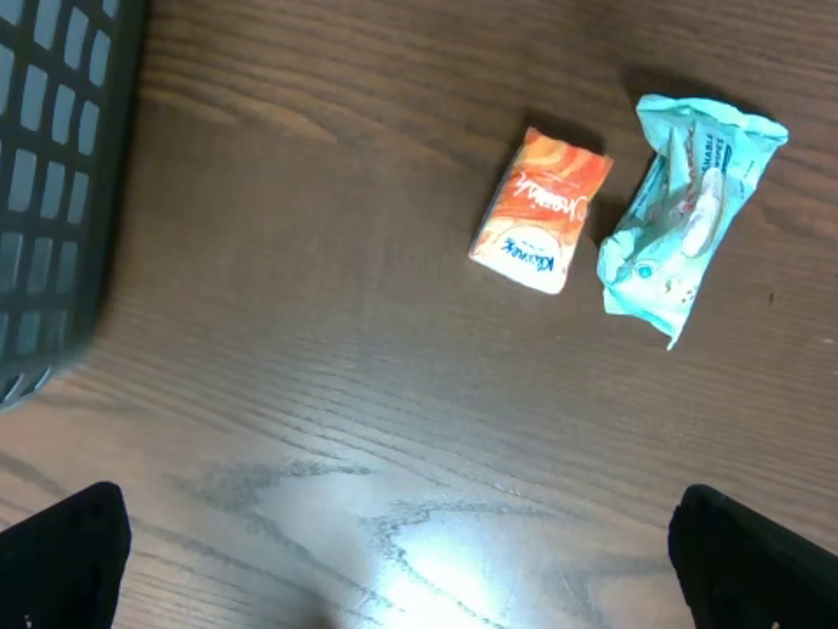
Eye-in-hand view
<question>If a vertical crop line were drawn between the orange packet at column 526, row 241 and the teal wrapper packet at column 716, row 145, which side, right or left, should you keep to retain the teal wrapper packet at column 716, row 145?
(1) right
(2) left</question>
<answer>1</answer>
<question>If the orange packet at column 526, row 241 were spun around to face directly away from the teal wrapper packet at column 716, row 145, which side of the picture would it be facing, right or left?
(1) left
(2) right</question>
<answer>1</answer>
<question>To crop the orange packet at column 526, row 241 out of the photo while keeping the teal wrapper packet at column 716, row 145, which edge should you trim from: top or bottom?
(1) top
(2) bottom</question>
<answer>2</answer>
